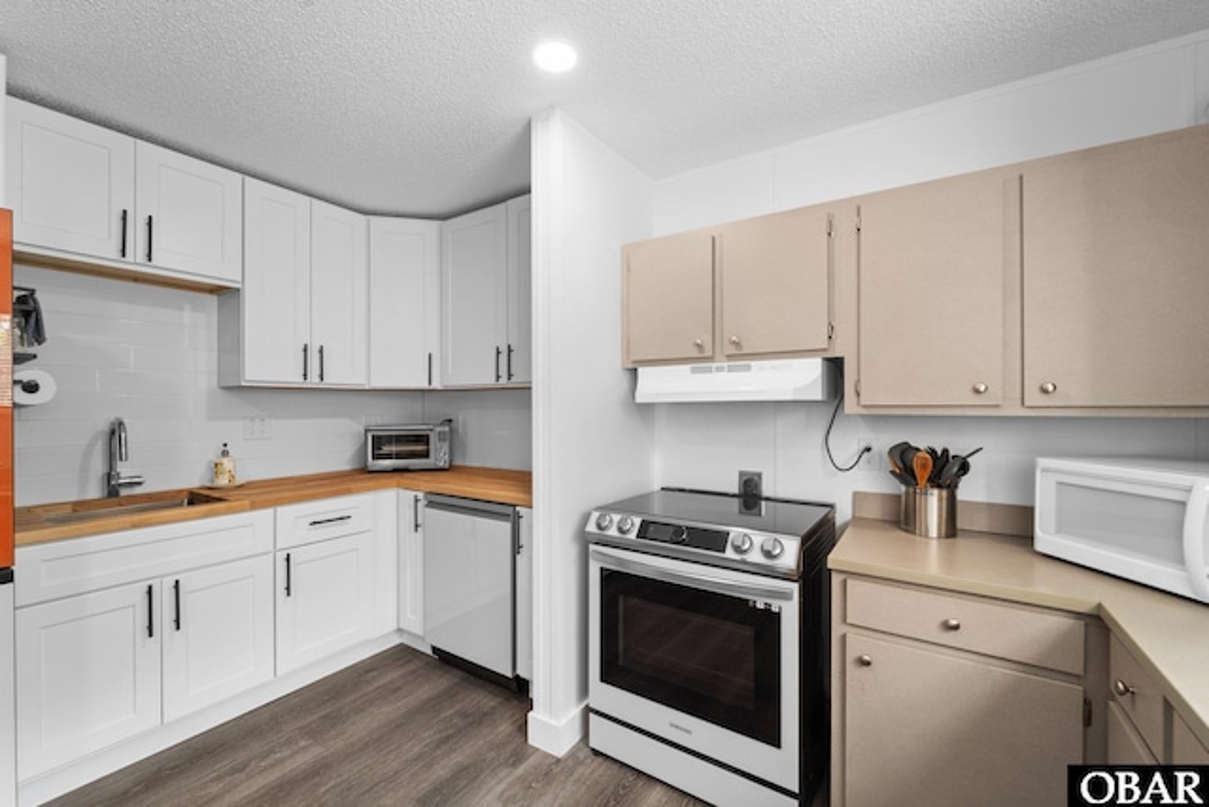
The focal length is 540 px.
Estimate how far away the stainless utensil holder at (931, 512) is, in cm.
186.9
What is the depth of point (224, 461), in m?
2.715
